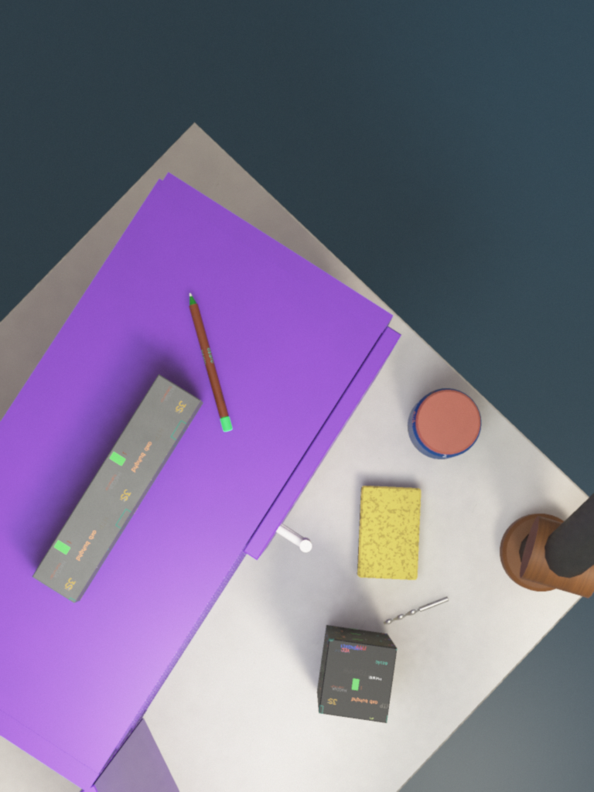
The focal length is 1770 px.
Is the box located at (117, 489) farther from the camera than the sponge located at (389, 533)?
No.
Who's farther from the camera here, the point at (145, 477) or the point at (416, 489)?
The point at (416, 489).
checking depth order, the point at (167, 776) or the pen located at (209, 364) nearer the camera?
The pen located at (209, 364).
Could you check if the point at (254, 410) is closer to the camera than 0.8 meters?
No.
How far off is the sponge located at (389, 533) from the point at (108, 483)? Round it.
~0.5 meters.
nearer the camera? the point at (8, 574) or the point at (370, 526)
The point at (8, 574).
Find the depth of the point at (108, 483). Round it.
~1.4 meters.
